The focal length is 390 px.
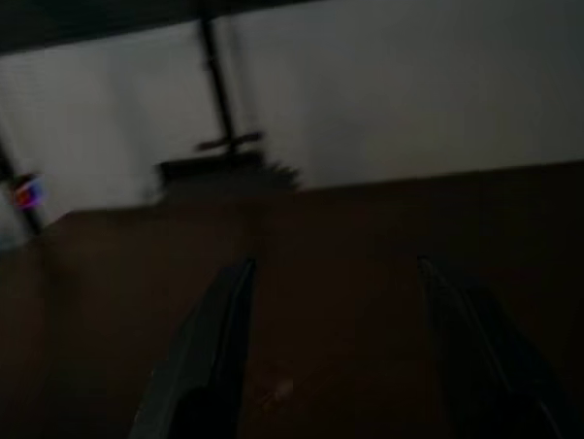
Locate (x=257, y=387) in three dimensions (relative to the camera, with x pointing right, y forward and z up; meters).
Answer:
(-0.026, 0.300, -0.128)

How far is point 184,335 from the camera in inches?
3.10

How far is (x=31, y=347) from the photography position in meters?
0.394

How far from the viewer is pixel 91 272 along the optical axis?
0.516m

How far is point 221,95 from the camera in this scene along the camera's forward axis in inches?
51.06

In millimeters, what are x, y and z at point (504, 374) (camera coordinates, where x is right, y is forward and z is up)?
(37, 69, -27)

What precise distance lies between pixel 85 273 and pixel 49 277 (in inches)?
2.06

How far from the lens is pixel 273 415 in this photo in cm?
27.5

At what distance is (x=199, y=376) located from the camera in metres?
0.068

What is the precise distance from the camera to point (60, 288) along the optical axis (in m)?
0.490

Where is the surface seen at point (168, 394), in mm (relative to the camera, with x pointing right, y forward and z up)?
(-21, 67, -30)

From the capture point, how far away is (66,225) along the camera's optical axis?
67.7 cm

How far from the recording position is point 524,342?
0.240 feet
